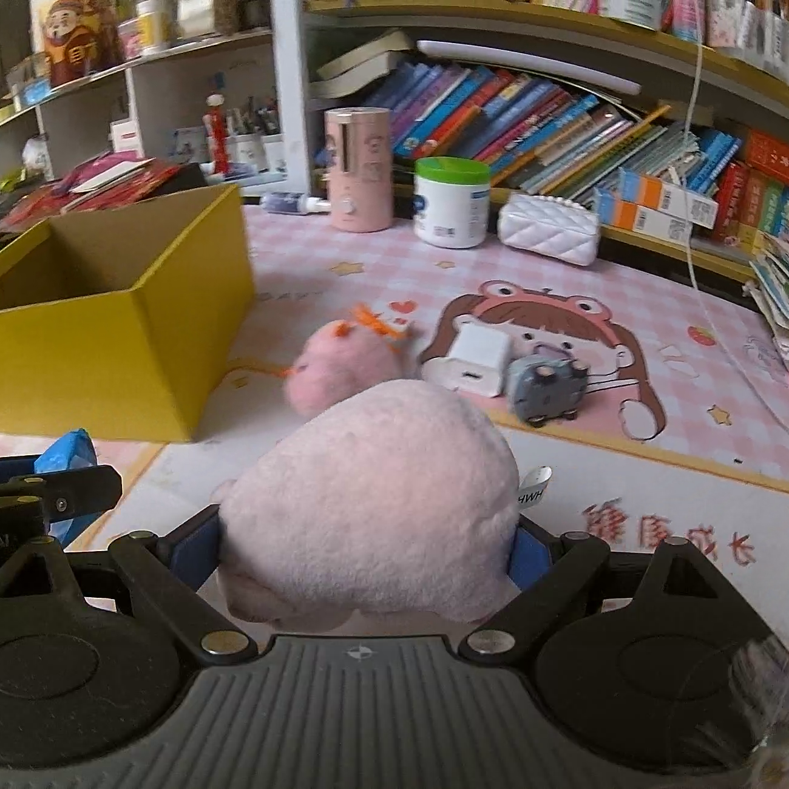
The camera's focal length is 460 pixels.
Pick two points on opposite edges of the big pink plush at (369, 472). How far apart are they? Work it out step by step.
True size ≈ 6.2 cm
Opposite edges: (369, 389), (369, 615)
Size in the image = 615 - 389 = 226 px
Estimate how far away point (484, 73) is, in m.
0.491
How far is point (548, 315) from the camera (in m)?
0.402
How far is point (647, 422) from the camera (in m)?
0.293
